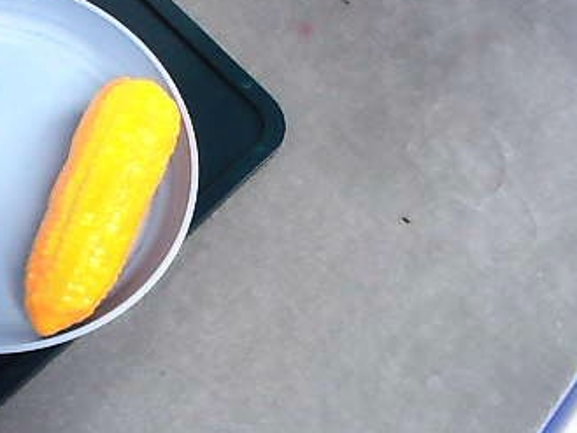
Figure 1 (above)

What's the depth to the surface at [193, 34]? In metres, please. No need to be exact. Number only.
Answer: 0.47
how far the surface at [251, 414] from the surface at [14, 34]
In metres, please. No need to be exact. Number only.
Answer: 0.24
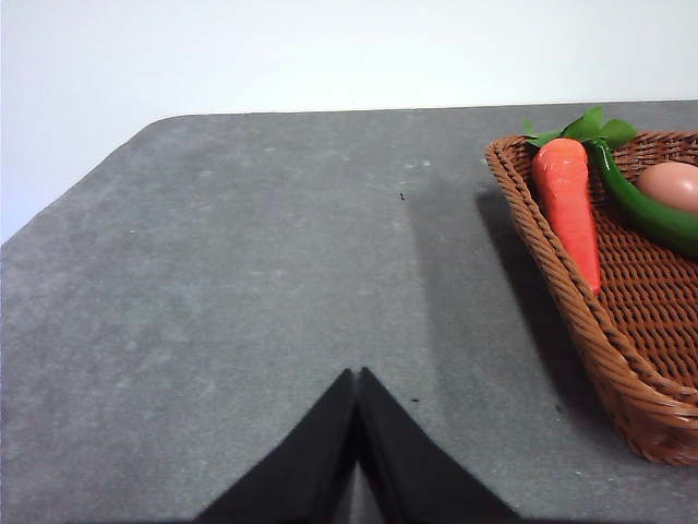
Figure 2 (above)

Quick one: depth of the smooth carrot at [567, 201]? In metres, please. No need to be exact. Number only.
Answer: 0.34
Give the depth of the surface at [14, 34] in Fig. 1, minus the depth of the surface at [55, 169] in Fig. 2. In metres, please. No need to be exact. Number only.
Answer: -0.33
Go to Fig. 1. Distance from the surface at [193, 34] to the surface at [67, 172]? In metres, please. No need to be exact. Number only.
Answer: 0.14
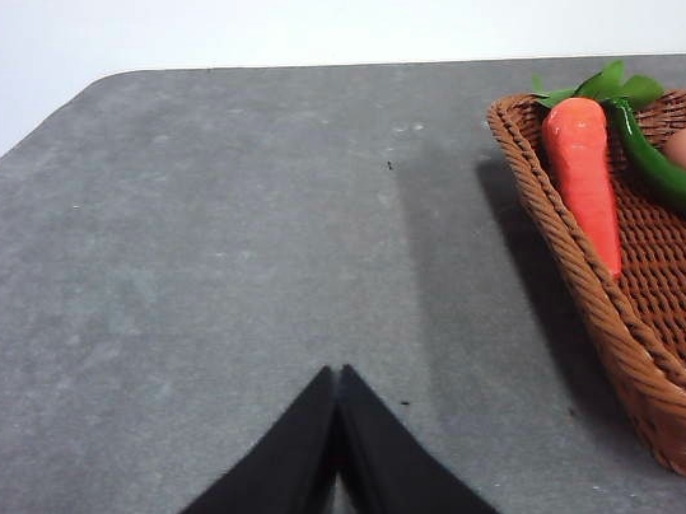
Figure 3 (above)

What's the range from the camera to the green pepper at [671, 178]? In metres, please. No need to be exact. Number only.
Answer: 0.36
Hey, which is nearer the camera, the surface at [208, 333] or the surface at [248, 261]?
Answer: surface at [208, 333]
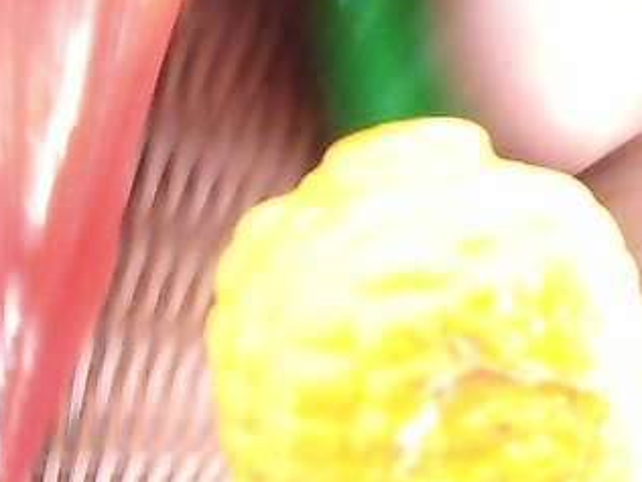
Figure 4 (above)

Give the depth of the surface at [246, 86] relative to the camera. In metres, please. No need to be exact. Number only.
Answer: 0.21
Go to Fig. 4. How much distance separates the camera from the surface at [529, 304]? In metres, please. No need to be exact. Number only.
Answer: 0.08
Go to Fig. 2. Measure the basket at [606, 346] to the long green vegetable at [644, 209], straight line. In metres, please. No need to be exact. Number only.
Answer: 0.21
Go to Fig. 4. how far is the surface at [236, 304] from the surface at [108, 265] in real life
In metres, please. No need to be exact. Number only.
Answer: 0.11
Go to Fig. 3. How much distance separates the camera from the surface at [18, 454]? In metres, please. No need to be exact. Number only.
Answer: 0.25
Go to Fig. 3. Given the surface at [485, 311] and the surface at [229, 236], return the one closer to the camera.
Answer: surface at [485, 311]
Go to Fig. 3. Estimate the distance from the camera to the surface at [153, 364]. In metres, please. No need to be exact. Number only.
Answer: 0.29
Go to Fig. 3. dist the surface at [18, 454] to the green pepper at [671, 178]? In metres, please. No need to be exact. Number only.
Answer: 0.39
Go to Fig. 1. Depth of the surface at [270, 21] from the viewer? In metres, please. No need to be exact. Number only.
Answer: 0.50
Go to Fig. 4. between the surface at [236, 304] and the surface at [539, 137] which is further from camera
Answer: surface at [539, 137]
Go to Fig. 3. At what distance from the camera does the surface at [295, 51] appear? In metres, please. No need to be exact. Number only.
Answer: 0.69
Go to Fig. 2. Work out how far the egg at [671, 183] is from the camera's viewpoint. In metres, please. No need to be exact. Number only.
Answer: 0.37
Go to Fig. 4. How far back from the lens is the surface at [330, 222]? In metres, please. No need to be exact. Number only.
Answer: 0.08
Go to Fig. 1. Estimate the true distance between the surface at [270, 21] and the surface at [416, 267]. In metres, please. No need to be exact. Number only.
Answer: 0.17
